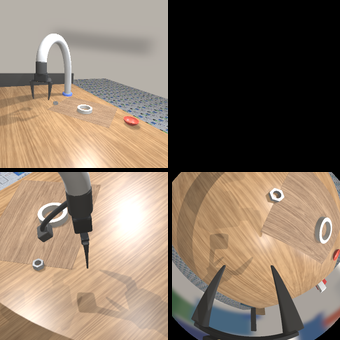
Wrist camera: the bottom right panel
Now find how far the nut seen at 278,192 is from the spot at 229,184. I need it in centimeters. -> 12.9
Next, the distance between the spot at 243,230 and the spot at 212,248. I need it in centimeters. -> 12.5
Out of the spot at 265,181 and the spot at 184,248, which is closer in? -> spot at 265,181
The spot at 197,259 and the spot at 251,189: distance in centimeters? -> 33.0
The spot at 184,248 from the spot at 265,181, distance in centimeters? -> 41.1
Give the depth of the nut seen at 278,192 relative to the camera. I need it in centimeters. -> 10.2
Nearer to camera: the spot at 197,259, or the spot at 243,230? -> spot at 243,230
Find the difference in distance from the camera, the spot at 212,248 versus the spot at 229,184. I need it in centimeters. -> 10.5
